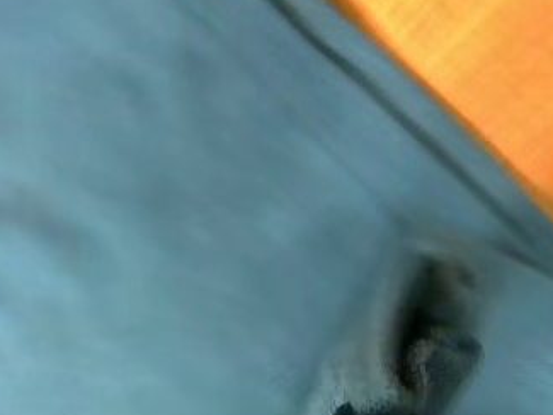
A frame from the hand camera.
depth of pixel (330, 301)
about 0.160 metres
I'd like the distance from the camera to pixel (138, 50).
about 0.188 metres
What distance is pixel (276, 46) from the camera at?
about 0.156 metres
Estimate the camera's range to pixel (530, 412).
about 0.128 metres
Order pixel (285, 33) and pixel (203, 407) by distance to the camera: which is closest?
pixel (285, 33)
